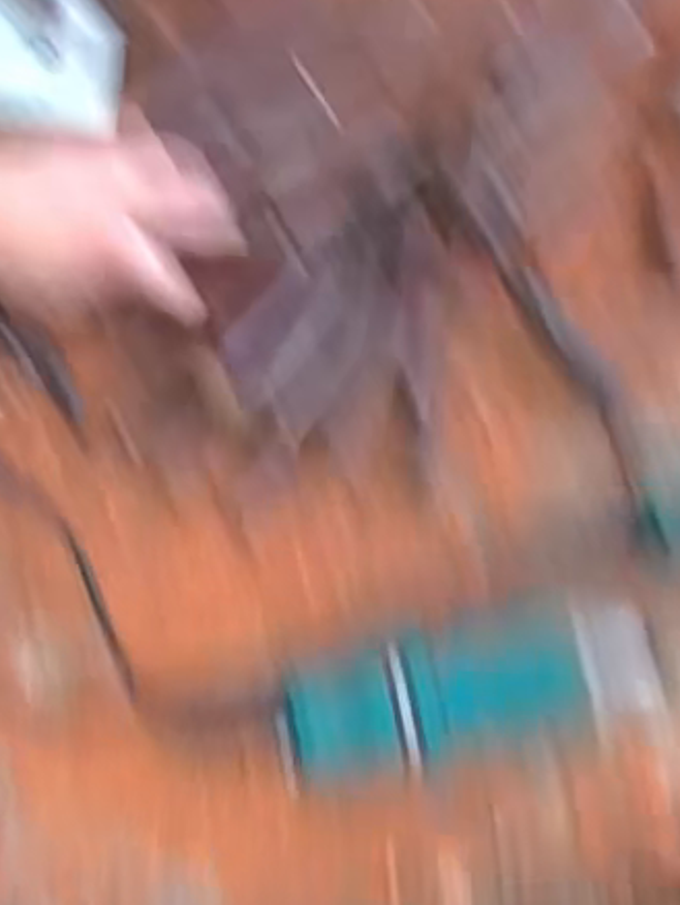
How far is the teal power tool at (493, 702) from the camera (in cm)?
56.3
